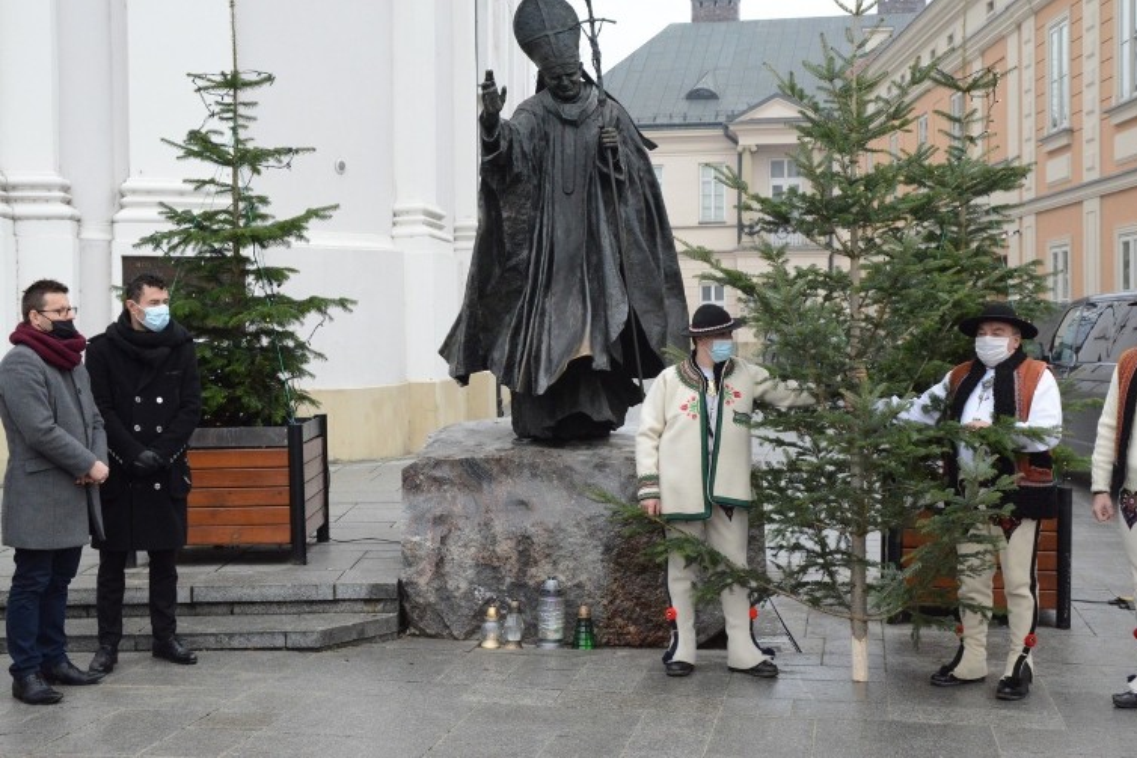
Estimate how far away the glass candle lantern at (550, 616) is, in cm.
650.4
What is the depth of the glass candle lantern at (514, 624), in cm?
653.9
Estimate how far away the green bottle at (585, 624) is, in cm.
651.6
